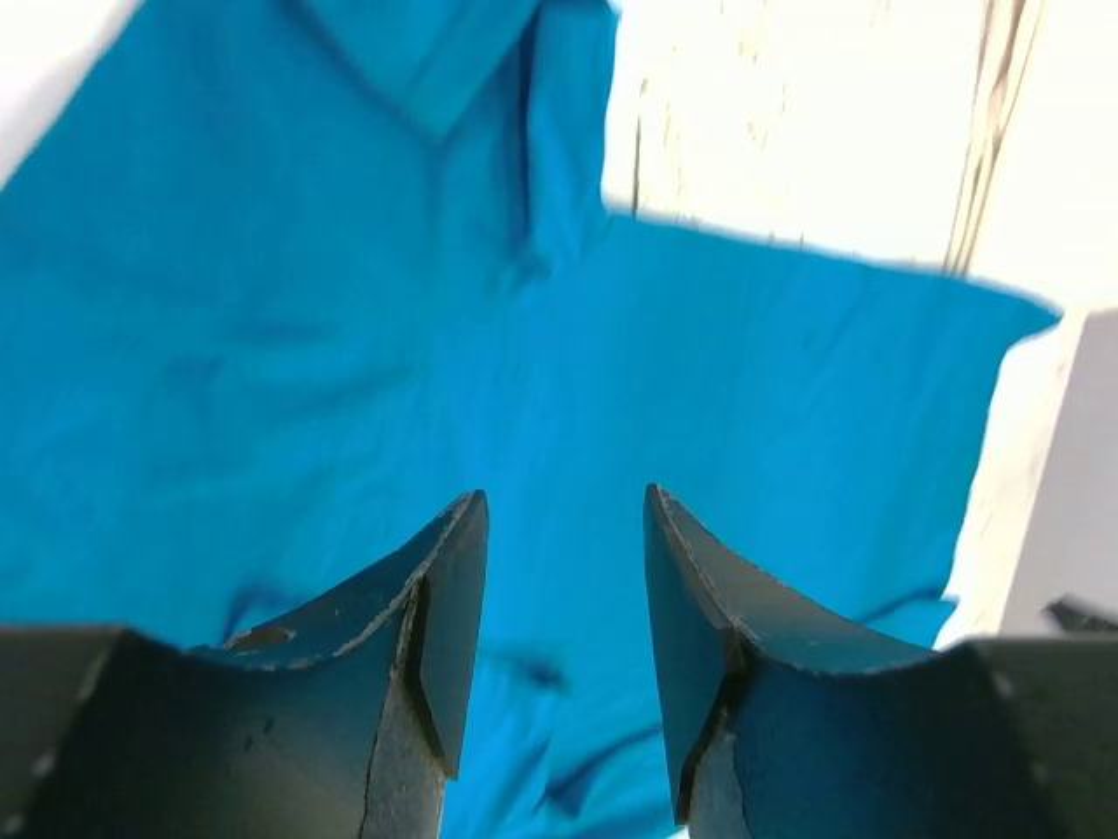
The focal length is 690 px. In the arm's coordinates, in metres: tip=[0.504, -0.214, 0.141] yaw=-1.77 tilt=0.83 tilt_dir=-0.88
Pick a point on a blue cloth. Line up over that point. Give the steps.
Blue cloth: at (324, 289)
Going straight down, the gripper lands at: (369, 400)
Offset right in the picture ≈ -0.012 m
Offset up in the picture ≈ 0.041 m
Picture right, in the arm's axes = (cos(yaw), sin(yaw)) = (cos(-1.77), sin(-1.77)) = (-0.198, -0.980)
Picture up, in the arm's axes = (-sin(yaw), cos(yaw)) = (0.980, -0.198)
Move = offset right * picture right + offset up * picture up = -0.012 * (-0.198, -0.980) + 0.041 * (0.980, -0.198) = (0.043, 0.004) m
Target = tip + move = (0.504, -0.214) + (0.043, 0.004) = (0.547, -0.210) m
Length of the move = sqrt(0.043^2 + 0.004^2) = 0.043 m
Lined up before the move (within 0.02 m)? 0.043 >= 0.02, so no
